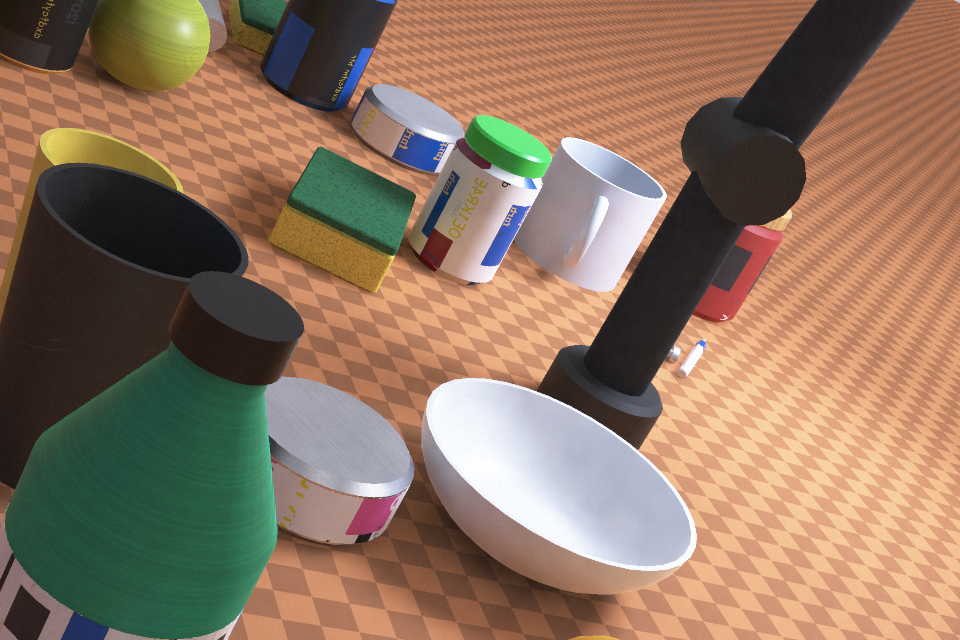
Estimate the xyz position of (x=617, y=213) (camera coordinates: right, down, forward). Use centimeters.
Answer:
(9.7, -7.5, 108.1)

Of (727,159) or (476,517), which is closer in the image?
(476,517)

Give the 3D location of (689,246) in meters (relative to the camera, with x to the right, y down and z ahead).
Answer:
(0.115, -0.040, 0.836)

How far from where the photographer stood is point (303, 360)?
2.629ft

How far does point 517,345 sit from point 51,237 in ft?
1.46

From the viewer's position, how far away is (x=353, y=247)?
2.969ft

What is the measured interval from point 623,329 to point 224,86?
409 mm

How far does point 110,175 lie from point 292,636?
0.20 m

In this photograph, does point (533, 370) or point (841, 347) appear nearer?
point (533, 370)

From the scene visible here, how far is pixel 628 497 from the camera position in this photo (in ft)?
2.58

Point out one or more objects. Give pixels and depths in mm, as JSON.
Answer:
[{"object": "can", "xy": [405, 128], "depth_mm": 1131}, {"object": "pencil", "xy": [691, 359], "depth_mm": 1061}]

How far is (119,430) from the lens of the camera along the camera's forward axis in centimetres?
36.8

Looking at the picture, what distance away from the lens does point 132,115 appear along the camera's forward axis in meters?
0.98

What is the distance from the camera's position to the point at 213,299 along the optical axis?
0.36 metres

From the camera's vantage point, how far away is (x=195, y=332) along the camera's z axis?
36.1cm

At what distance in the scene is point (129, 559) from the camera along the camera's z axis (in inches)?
14.25

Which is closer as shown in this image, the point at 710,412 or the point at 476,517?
the point at 476,517

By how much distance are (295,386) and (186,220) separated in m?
0.11
